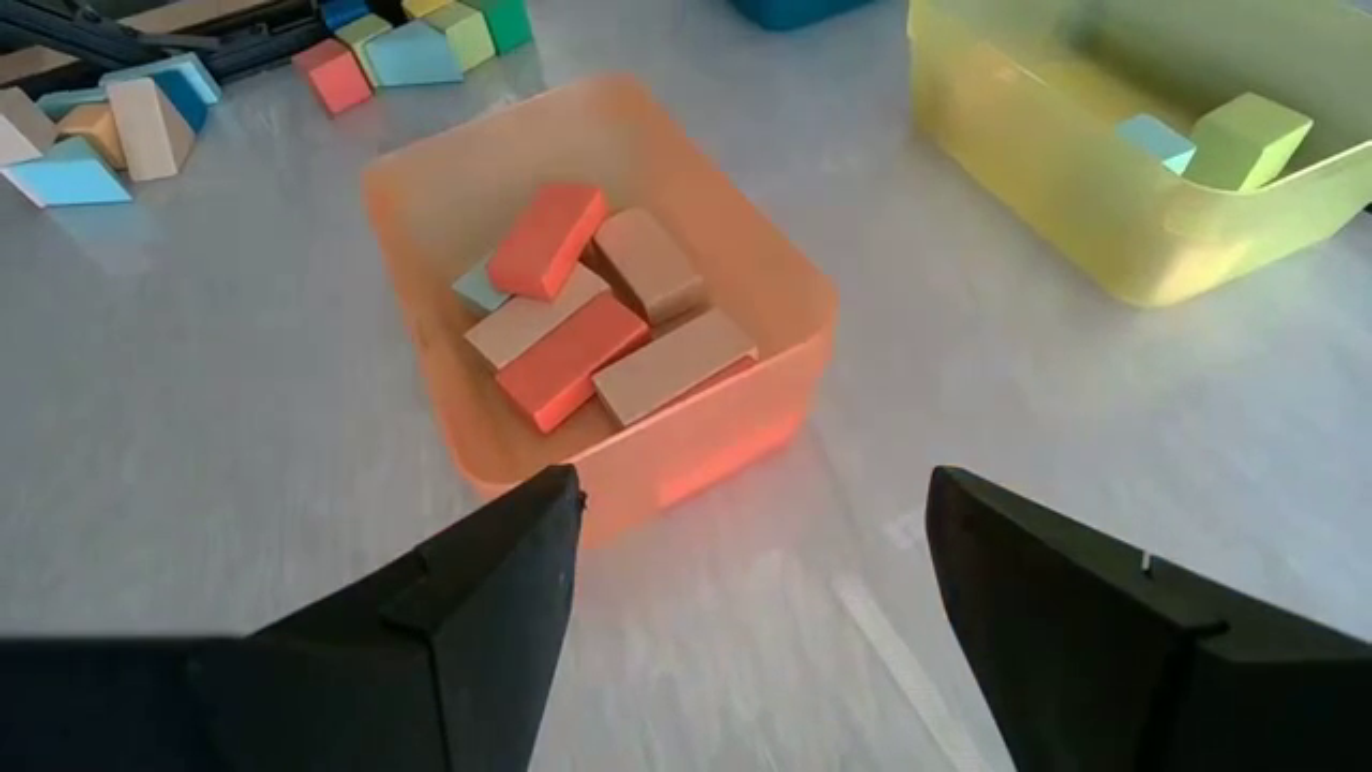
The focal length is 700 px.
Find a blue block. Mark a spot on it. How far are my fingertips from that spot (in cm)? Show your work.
Where the fingertips would meet: pixel (755, 504), depth ≈ 10.9 cm
Blue block: pixel (69, 179), depth ≈ 41.3 cm
Forward = object depth - fingertip depth = 41.3 - 10.9 = 30.4 cm
Right of the fingertips ≈ -38.0 cm
Down from the fingertips ≈ -14.1 cm
Total distance = √(forward² + right² + down²) = √(30.4² + (-38.0)² + (-14.1)²) = 50.7 cm
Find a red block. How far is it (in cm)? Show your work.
Pixel: (545, 243)
Edge pixels: (518, 219), (578, 257)
Span in the image = √((578 - 518)² + (257 - 219)²) = 71 px
Physical span ≈ 3.3 cm
Depth = focal length × physical span / span in the image = 700 × 3.3 / 71 = 32.5 cm
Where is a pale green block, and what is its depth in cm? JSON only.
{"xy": [1250, 131], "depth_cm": 29.2}
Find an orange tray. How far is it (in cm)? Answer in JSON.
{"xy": [588, 131], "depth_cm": 32.2}
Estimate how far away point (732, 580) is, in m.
0.239
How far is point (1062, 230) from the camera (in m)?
0.299
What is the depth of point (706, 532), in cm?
25.0
